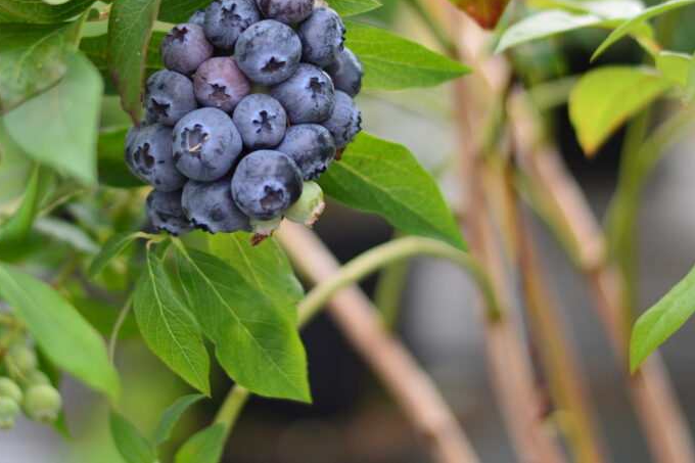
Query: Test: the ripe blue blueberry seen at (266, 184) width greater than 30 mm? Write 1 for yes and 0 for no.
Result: 0
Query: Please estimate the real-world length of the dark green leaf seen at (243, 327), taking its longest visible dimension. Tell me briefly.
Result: The maximum extent of the dark green leaf seen at (243, 327) is roughly 49 mm.
